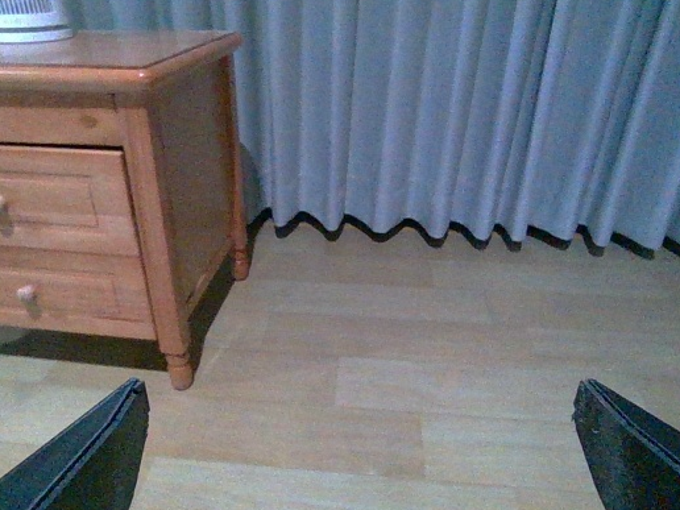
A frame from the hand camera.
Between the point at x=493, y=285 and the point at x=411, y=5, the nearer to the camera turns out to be the point at x=411, y=5.
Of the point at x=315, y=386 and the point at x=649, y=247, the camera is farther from the point at x=649, y=247.
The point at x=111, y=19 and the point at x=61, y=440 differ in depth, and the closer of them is the point at x=61, y=440.
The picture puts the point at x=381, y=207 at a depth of 1.178 m.
